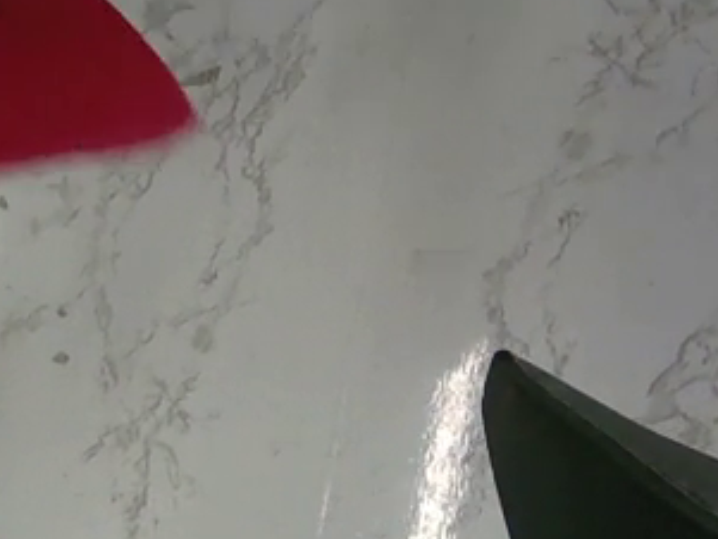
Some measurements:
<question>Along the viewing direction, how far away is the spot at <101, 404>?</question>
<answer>47.6 centimetres</answer>
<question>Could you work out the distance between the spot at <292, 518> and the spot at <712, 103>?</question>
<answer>24.5 centimetres</answer>
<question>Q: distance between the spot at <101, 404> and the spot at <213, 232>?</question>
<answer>11.0 centimetres</answer>
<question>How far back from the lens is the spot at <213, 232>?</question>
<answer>45.9 centimetres</answer>
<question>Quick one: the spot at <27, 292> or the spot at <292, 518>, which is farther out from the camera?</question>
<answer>the spot at <27, 292></answer>
